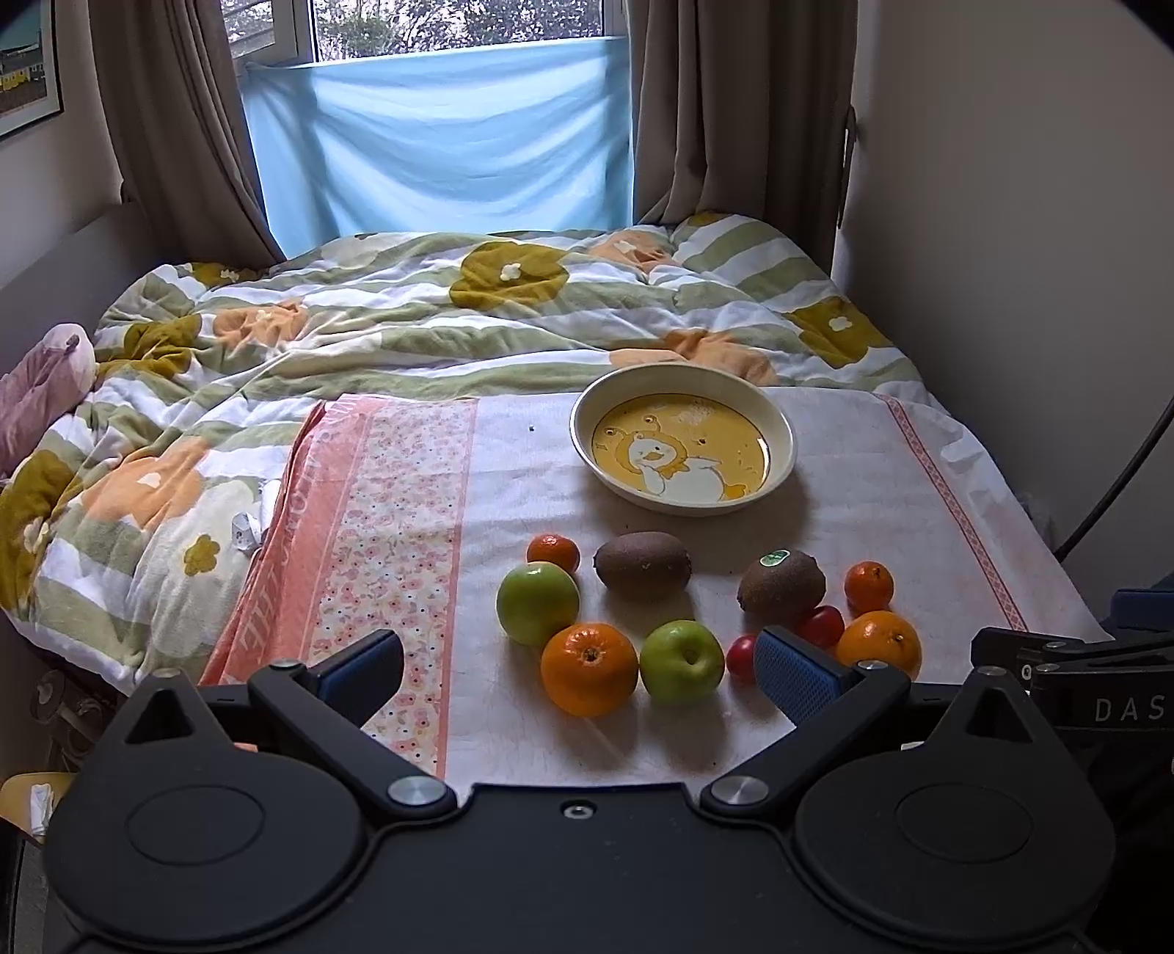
nearest pick (the large orange at 588,660, the blue sheet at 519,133) - the large orange
gripper opening for the large orange at 588,660 - 6 centimeters
the tomato at 739,657 depth from viewpoint - 33 centimeters
